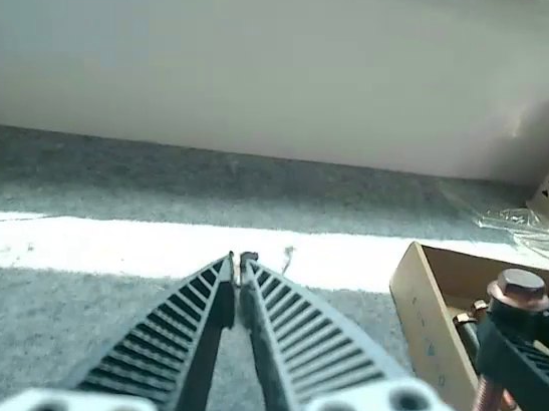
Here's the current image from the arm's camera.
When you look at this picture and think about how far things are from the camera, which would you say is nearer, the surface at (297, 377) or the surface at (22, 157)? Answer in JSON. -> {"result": "surface at (297, 377)"}
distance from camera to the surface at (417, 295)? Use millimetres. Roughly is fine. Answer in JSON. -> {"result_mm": 344}
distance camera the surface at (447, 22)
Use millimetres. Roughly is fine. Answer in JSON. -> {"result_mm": 482}
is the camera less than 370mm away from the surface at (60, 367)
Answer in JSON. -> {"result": true}
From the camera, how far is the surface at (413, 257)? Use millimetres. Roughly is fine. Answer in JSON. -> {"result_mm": 363}
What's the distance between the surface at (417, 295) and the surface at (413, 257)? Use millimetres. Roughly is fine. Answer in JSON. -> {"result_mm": 33}
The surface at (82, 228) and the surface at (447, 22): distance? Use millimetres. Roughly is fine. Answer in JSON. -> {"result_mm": 416}
